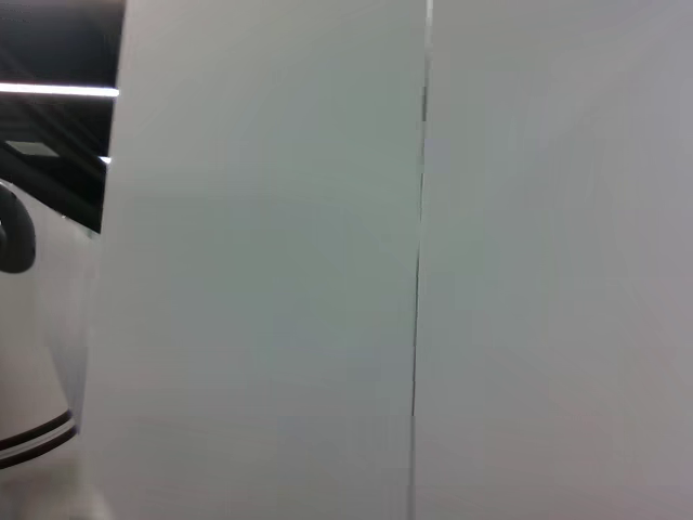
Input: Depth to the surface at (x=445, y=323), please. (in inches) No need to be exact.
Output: ~32 inches.
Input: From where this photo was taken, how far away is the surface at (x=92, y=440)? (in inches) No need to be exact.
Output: ~31 inches.
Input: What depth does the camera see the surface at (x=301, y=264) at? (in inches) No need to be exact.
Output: ~32 inches.
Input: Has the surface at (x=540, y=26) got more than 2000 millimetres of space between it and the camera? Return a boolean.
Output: False
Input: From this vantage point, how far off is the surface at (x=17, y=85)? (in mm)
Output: ~4289 millimetres.
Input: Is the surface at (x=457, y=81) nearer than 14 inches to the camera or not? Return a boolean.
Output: False
